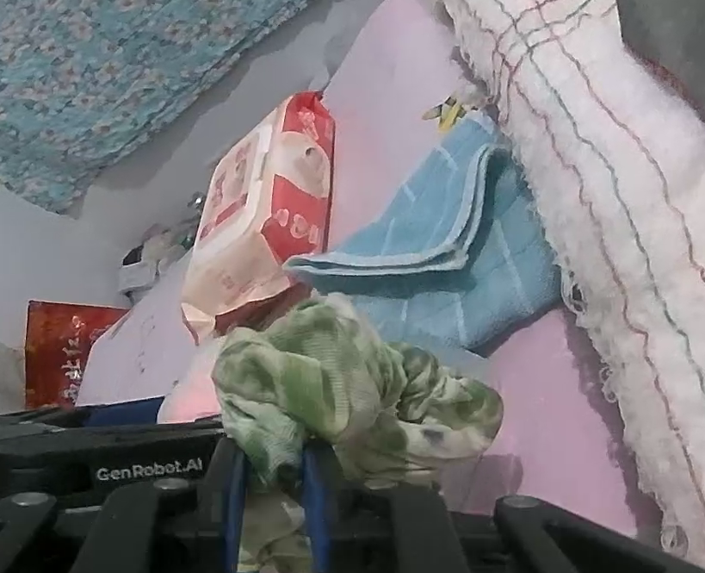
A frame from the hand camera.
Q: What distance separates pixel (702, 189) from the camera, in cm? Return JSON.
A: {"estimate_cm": 16.8}
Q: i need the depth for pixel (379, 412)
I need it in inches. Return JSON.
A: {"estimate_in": 5.7}
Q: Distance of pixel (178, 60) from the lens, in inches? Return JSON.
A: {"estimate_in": 67.6}
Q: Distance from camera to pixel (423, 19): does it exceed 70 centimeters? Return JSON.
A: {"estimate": false}
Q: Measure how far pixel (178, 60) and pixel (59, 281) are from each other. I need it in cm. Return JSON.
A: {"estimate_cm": 77.5}
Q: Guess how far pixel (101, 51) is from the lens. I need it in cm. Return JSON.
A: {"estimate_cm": 166.7}
